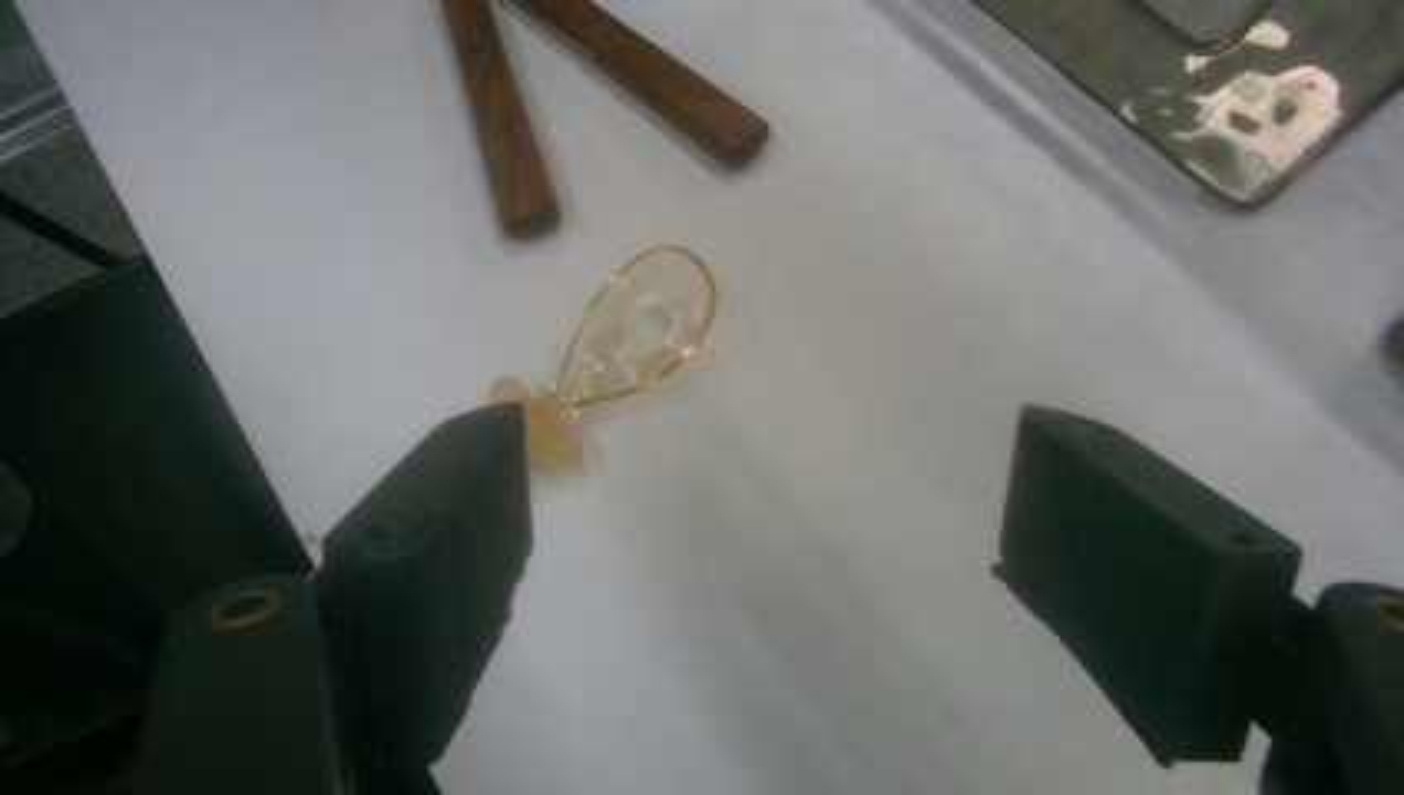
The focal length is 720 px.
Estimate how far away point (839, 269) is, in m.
0.193
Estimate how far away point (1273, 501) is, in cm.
16.9
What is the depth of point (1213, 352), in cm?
18.4
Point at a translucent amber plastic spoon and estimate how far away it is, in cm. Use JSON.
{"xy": [647, 322], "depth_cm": 18.6}
